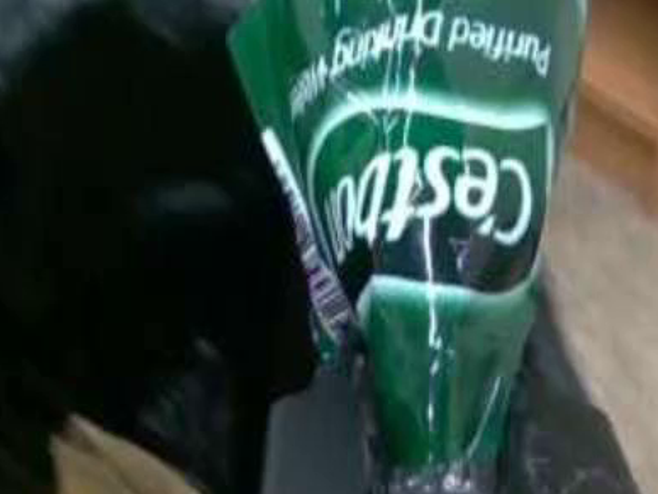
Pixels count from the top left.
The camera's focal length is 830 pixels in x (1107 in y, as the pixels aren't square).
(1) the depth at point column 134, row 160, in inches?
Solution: Somewhere near 12.9 in.
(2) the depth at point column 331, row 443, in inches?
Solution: Somewhere near 4.1 in.
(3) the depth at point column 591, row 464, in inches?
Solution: Somewhere near 4.0 in.
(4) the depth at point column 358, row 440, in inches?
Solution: Somewhere near 4.1 in.
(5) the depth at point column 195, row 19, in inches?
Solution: Somewhere near 11.7 in.
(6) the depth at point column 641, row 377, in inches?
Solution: Somewhere near 25.4 in.
